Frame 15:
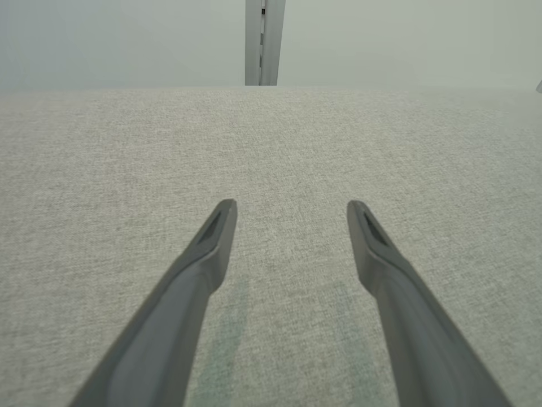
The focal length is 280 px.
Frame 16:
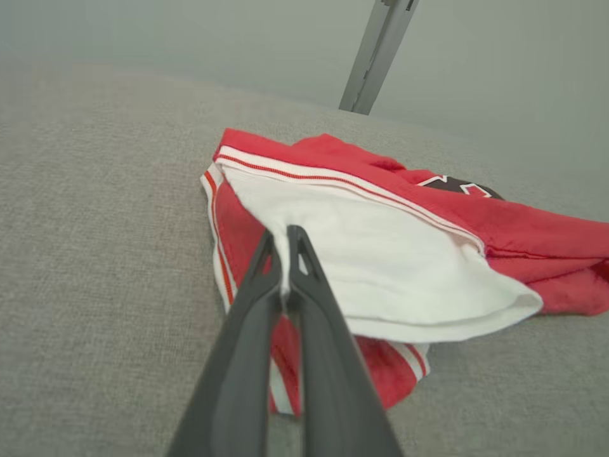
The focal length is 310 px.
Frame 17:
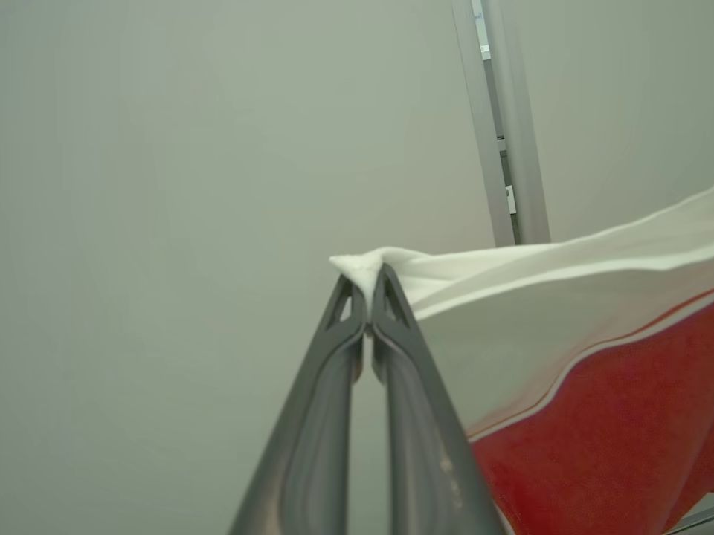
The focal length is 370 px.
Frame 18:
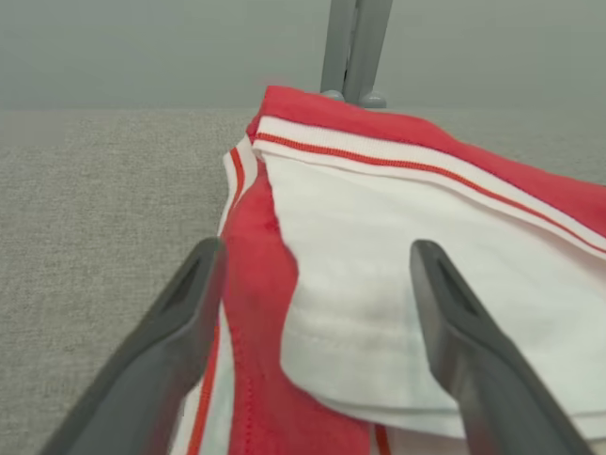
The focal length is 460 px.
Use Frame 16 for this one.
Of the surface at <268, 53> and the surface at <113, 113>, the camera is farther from the surface at <268, 53>.
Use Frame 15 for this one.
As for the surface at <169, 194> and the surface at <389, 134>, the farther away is the surface at <389, 134>.
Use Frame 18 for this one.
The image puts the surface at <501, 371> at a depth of 7.3 centimetres.
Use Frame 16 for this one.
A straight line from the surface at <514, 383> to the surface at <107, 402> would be 20.5 centimetres long.
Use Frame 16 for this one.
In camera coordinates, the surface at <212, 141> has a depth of 25.8 centimetres.
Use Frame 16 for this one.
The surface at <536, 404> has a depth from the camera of 17.3 centimetres.
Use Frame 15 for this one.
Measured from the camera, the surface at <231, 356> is 11.3 centimetres away.
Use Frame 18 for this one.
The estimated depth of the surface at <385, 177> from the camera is 17.4 centimetres.
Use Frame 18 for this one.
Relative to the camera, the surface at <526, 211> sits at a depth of 16.9 centimetres.
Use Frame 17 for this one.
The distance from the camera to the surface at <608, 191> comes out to 50.6 centimetres.
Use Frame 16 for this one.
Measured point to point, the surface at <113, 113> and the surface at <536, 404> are 36.0 centimetres apart.
